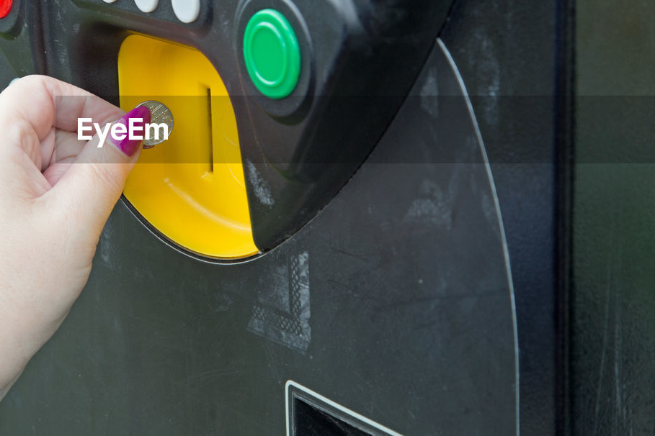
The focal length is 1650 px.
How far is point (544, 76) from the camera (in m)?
0.66
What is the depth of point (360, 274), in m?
0.73
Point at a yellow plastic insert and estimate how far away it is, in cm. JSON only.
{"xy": [191, 151], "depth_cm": 82.8}
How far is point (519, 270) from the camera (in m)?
0.68
